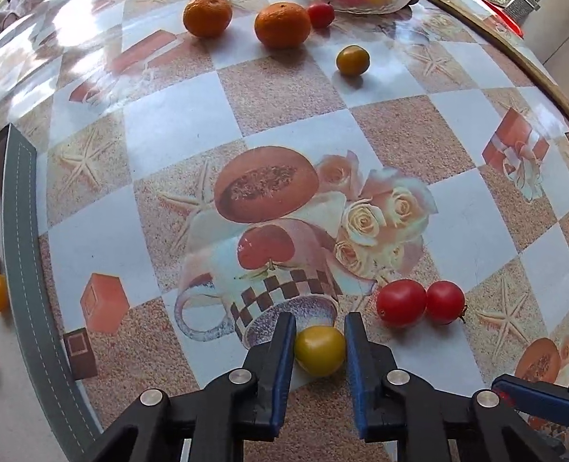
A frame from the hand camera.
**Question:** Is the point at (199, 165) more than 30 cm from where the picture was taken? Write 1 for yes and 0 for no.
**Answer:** 0

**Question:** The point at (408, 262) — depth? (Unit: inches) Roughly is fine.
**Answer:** 5 in.

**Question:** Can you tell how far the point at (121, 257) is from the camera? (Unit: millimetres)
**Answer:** It's roughly 132 mm from the lens.

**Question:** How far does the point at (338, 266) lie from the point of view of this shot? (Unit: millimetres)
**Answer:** 135 mm.

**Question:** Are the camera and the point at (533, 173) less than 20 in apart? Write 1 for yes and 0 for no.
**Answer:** 1

